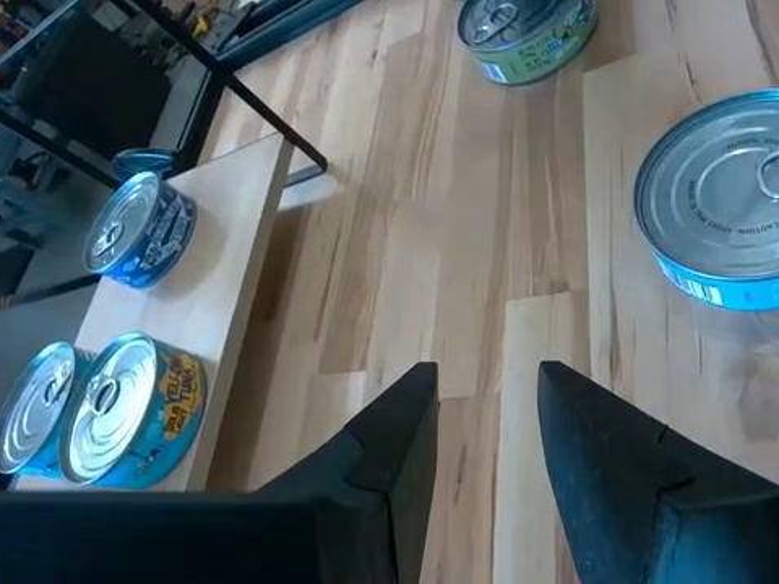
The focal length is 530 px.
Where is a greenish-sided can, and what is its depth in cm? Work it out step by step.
Location: (525, 34)
Endpoints: (463, 42), (586, 42)
Apparent span = 586 - 463 = 123 px
Real span: about 7.6 cm
Distance from the camera = focal length * real span / apparent span = 530 * 7.6 / 123 = 32.7 cm
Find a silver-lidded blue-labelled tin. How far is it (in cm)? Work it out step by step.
Location: (761, 187)
Endpoints: (762, 91), (762, 309)
Apparent span = 309 - 91 = 218 px
Real span: about 8.8 cm
Distance from the camera = focal length * real span / apparent span = 530 * 8.8 / 218 = 21.4 cm
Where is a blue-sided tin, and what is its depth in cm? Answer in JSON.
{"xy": [135, 411], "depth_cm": 27.7}
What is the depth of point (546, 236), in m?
0.279
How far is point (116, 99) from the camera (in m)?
3.004
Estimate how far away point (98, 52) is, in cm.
298.3
